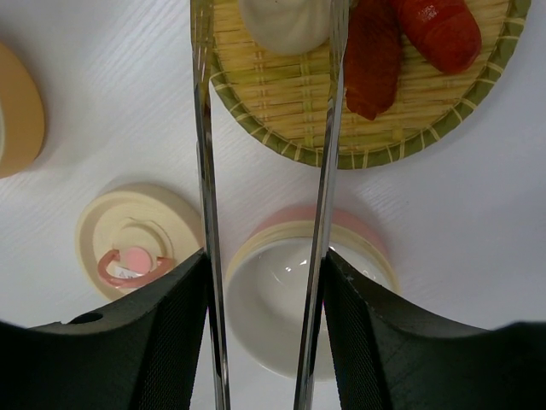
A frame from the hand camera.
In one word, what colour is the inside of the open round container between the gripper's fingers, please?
White

camera to the cream-white ball seen at (286, 21) distance pls
Reply in plain English.
Looking through the camera, the cream-white ball seen at (286, 21) is about 7 in away.

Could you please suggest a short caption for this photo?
Gripper above a tabletop with containers

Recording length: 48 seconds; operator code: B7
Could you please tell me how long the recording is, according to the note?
48 seconds

Check whether the distance from the camera to point (21, 218) is below 20 in. Reply YES or NO.
YES

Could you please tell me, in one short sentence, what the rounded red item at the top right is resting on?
The red item is resting on a round woven tray.

